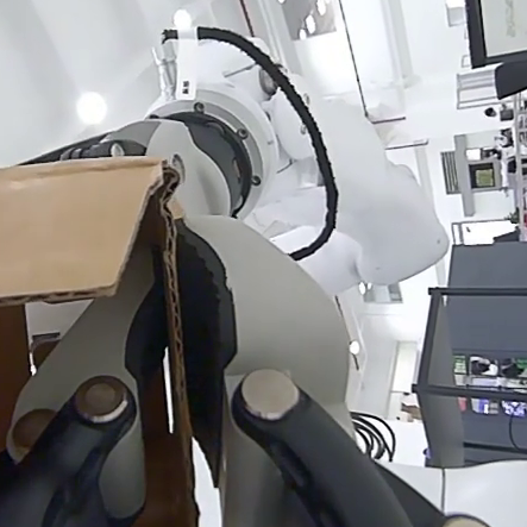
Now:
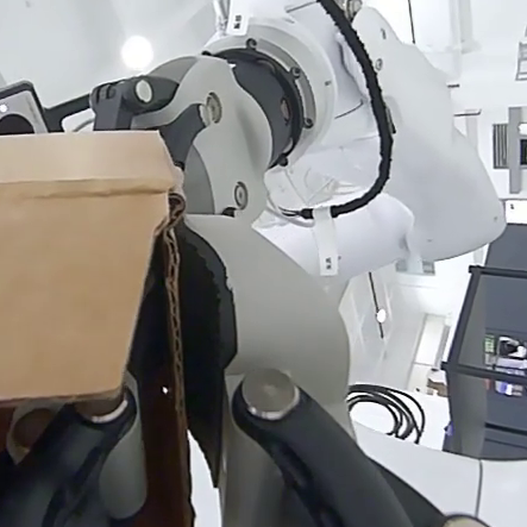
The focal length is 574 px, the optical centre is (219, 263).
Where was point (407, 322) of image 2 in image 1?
[380, 352]
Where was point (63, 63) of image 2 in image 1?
[17, 123]
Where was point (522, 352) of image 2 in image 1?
[494, 370]
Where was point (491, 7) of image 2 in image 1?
[428, 43]
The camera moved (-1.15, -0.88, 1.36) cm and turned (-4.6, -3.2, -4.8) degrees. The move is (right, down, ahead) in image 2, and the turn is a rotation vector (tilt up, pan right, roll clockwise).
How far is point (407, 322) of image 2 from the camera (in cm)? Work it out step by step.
In image 1: (380, 352)
Lens distortion: small
With the camera's turn undone = (380, 352) rotated by (4.6, 3.2, 4.8) degrees = (407, 321)
Disparity in y = 321 − 322 = -1 px, too small to triangulate
Estimated depth ≈ 632.7 cm
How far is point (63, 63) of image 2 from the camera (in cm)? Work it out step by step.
In image 1: (17, 123)
Lens distortion: small
With the camera's turn undone = (17, 123) rotated by (4.6, 3.2, 4.8) degrees = (62, 61)
Disparity in y = 61 − 63 = -2 px, too small to triangulate
Estimated depth ≈ 490.5 cm
